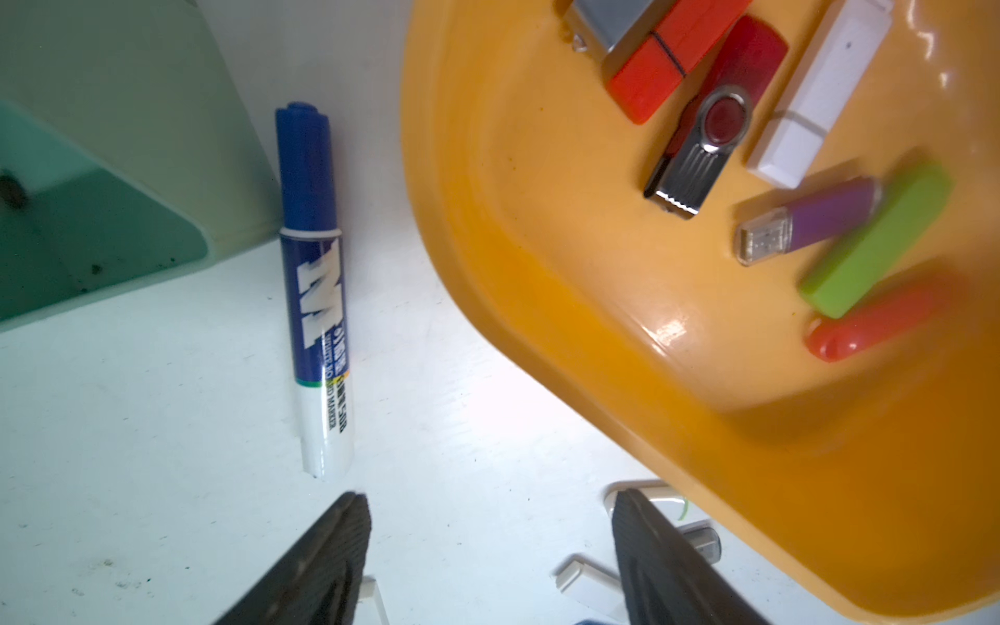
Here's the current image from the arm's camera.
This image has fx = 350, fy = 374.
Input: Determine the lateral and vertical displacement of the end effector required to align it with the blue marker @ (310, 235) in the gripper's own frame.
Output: It's 5.8 centimetres left and 5.8 centimetres up in the gripper's frame.
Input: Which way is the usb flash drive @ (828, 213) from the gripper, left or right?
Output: Looks like right.
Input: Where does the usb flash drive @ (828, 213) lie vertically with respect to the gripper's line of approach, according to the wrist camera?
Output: That's 6.0 centimetres up, gripper frame.
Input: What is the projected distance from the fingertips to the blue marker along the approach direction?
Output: Roughly 4.5 centimetres.
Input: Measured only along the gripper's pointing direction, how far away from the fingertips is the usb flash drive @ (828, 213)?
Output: Approx. 6.2 centimetres.
